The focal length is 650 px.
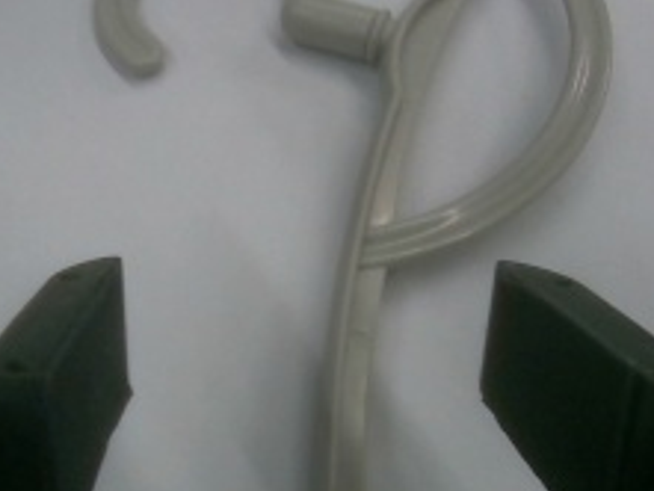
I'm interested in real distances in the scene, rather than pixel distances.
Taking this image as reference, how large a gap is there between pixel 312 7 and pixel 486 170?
0.061 meters

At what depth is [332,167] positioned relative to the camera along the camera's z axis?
0.531ft

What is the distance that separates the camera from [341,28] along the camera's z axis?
16.7 cm

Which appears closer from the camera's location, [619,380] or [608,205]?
[619,380]

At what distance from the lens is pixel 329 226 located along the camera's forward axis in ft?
0.509

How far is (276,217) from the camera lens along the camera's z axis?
155 millimetres

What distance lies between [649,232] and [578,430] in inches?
3.78

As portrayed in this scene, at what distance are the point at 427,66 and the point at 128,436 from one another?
4.46 inches

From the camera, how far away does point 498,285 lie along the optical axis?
100 mm

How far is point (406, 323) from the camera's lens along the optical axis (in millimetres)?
147

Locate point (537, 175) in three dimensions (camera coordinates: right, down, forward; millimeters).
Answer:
(47, -16, 154)

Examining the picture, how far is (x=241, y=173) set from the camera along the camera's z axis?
0.520 ft

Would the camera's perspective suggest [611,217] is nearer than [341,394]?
No

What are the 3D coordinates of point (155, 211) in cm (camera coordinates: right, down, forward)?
(-4.2, -0.8, 15.2)

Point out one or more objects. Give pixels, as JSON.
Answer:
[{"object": "hanger", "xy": [356, 391]}]

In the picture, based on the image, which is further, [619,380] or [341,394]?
[341,394]

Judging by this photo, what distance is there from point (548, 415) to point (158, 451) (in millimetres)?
80

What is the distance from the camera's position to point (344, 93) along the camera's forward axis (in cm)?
17.1
